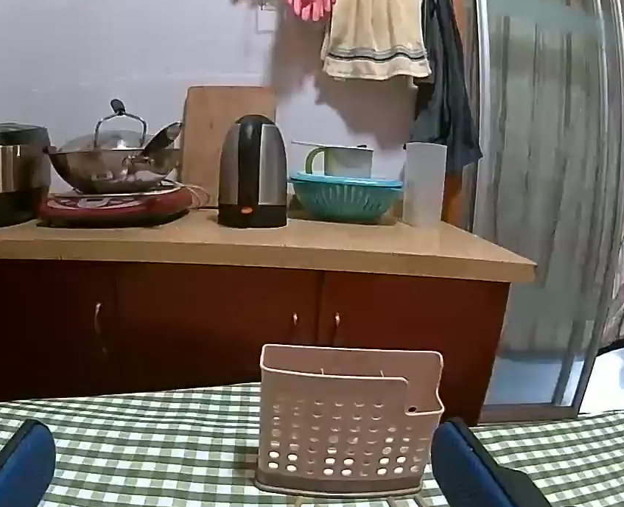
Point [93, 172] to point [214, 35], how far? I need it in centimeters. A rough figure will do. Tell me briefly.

The vector from point [93, 172] to point [214, 35] has a length of 59 centimeters.

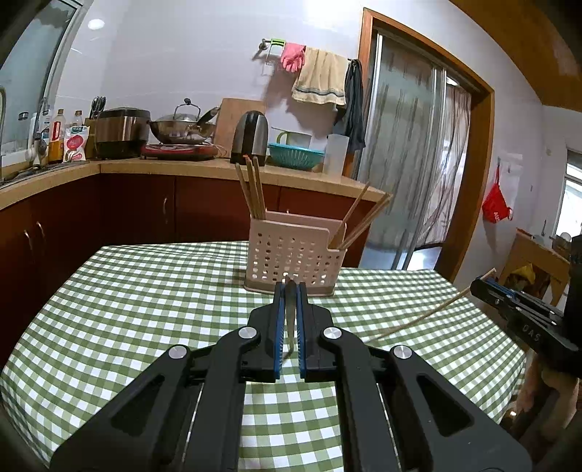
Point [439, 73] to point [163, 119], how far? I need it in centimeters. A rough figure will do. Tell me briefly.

The vector from point [439, 73] to point [163, 119] has a length of 202 centimeters.

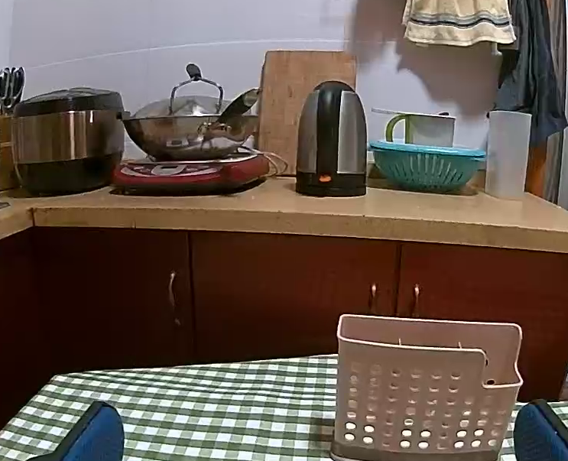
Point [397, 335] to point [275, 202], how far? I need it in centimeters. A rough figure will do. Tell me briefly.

The vector from point [397, 335] to point [275, 202] has a length of 45 centimeters.

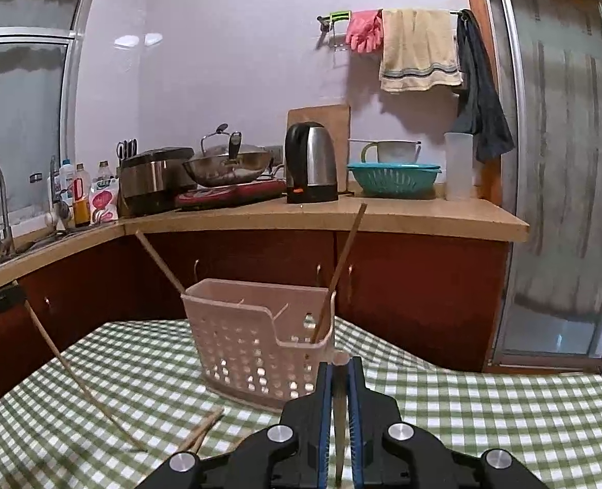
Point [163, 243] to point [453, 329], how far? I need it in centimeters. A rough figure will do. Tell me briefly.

The vector from point [163, 243] to point [453, 329] has a length of 81 centimeters.

